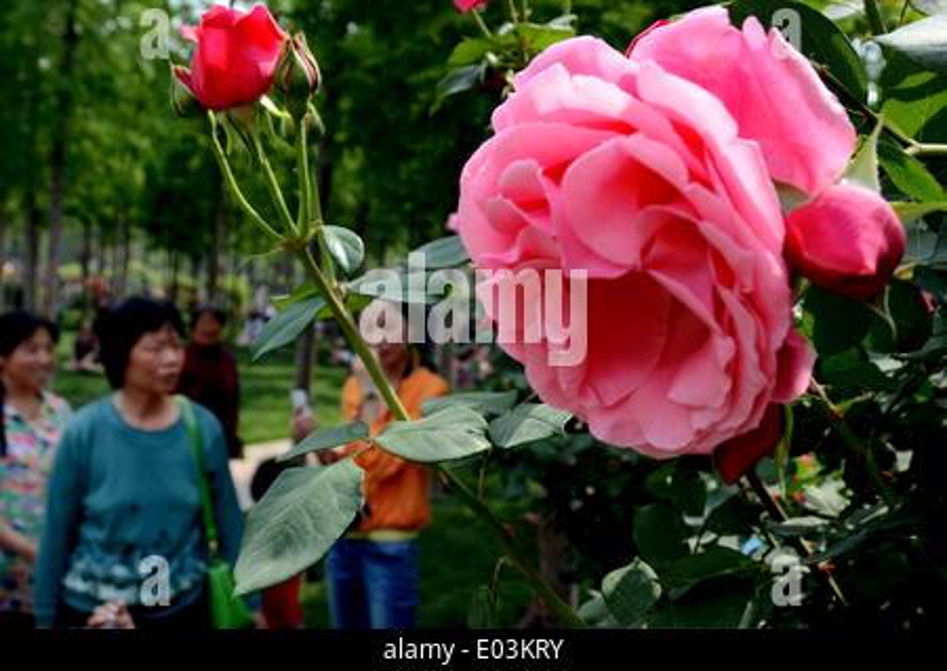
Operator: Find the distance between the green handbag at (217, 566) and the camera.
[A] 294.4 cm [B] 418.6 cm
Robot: B
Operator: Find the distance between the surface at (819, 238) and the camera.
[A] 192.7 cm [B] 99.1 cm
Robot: A
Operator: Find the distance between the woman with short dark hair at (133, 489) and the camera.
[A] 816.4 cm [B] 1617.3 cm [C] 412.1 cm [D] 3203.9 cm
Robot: C
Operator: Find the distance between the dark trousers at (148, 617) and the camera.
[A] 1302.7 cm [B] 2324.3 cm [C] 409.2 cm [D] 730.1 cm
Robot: C
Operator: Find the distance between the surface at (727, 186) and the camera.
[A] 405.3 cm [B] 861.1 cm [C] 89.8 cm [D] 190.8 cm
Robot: D
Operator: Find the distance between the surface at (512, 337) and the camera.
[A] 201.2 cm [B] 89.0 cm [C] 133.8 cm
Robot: A
